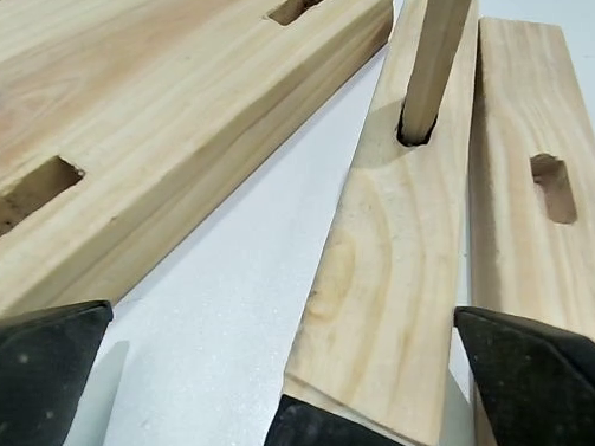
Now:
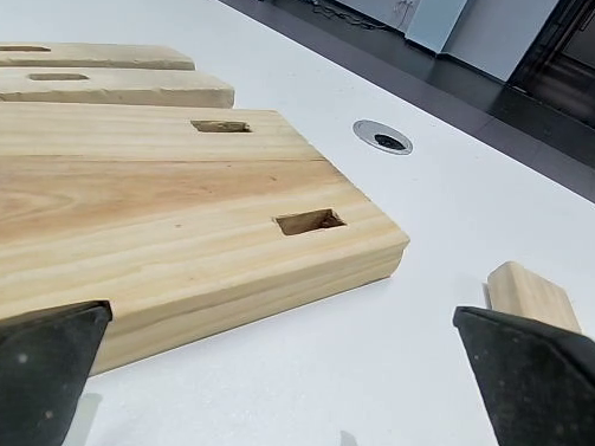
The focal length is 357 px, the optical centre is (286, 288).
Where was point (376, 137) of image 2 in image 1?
out of view
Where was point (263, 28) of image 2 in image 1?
out of view
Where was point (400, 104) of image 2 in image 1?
out of view
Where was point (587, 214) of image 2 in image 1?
out of view
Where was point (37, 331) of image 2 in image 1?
on the gripper
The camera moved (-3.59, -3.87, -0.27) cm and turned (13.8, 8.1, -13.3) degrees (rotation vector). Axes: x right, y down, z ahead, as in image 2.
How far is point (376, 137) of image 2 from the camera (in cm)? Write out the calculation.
In image 1: out of view, so can't triangulate
Depth ≈ 32.0 cm
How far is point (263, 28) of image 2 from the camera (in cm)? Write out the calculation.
In image 1: out of view, so can't triangulate
Depth ≈ 46.8 cm
